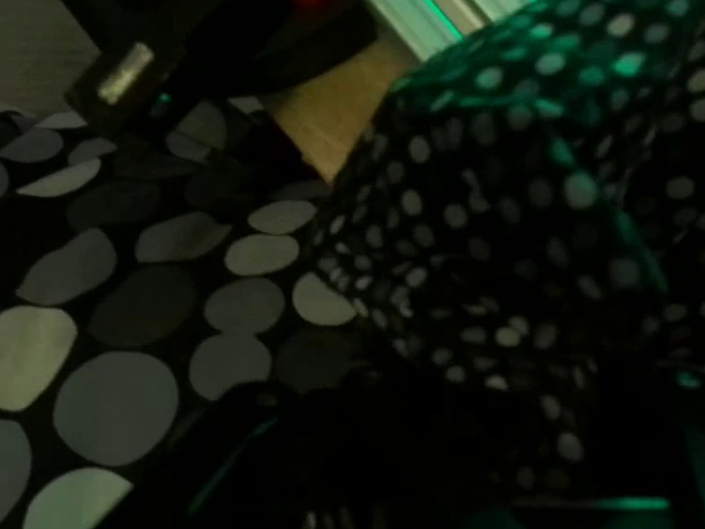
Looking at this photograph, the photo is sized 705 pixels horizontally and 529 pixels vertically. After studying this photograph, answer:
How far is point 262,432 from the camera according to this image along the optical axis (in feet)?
0.357

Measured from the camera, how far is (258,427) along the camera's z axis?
11.0 centimetres

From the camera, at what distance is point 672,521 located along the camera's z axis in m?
0.090

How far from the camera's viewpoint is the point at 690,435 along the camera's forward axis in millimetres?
101

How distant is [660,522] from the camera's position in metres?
0.091
